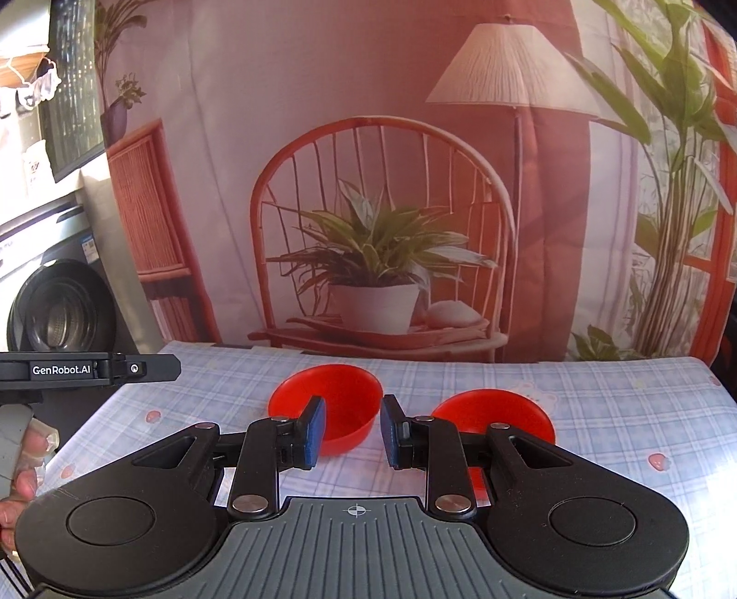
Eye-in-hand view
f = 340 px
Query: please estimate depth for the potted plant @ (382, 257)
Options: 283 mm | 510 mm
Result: 510 mm
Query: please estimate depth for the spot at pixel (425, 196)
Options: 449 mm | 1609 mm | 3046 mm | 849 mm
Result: 449 mm
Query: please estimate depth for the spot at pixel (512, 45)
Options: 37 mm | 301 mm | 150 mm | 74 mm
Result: 301 mm
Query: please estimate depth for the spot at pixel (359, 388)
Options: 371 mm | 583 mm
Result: 371 mm
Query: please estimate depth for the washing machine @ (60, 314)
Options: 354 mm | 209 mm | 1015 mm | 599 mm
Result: 1015 mm
